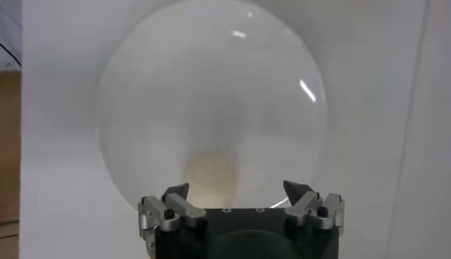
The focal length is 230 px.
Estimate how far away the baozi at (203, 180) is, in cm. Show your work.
Physical size ≈ 7.7 cm
Opposite edges: (182, 180), (236, 180)
Size in the image = 236 - 182 = 54 px
Distance = focal length × physical size / size in the image = 230 × 7.7 / 54 = 32.8 cm
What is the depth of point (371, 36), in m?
0.380
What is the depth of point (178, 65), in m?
0.301
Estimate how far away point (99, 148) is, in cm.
27.8
